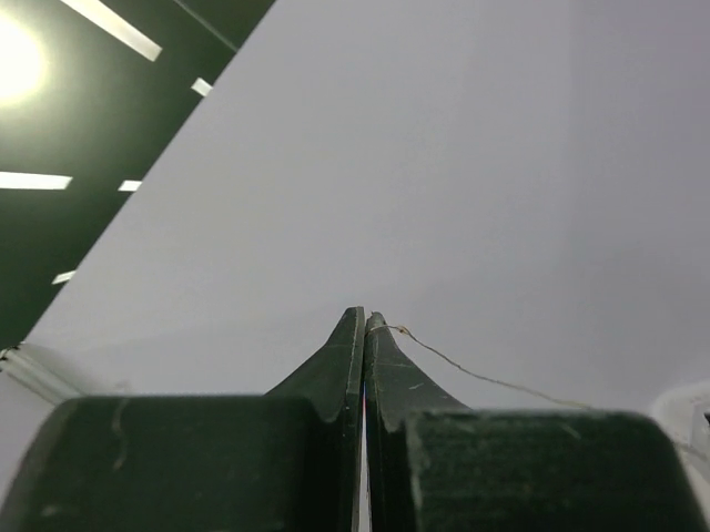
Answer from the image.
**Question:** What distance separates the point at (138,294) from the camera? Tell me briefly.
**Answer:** Roughly 65 cm.

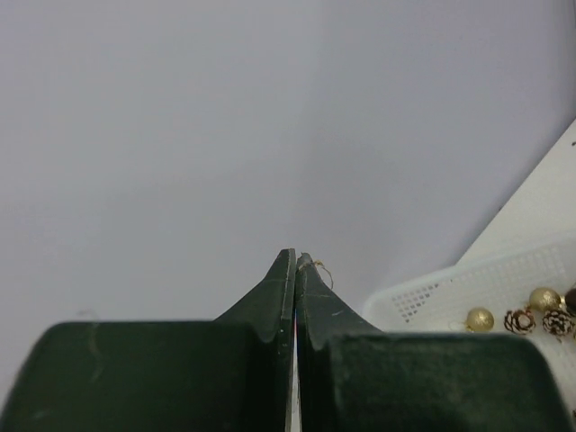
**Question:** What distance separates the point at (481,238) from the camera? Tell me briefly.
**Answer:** Roughly 66 cm.

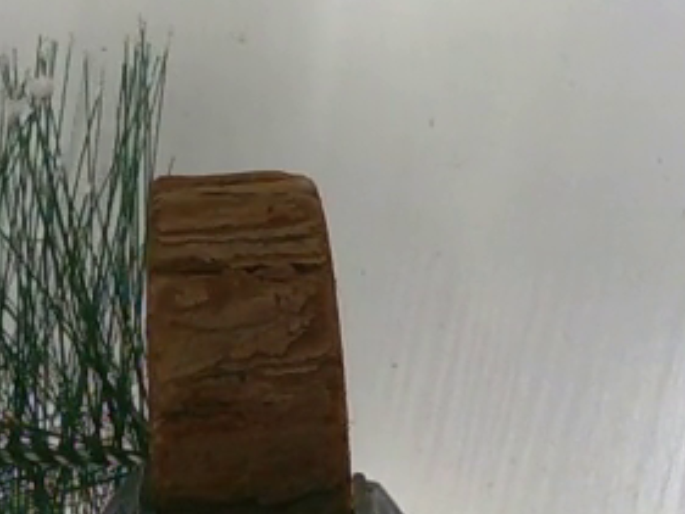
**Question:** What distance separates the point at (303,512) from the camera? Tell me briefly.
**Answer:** Roughly 12 cm.

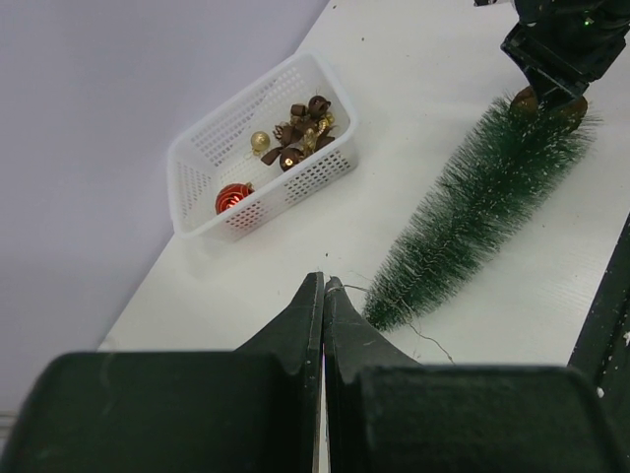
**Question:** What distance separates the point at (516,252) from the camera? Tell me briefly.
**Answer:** Roughly 47 cm.

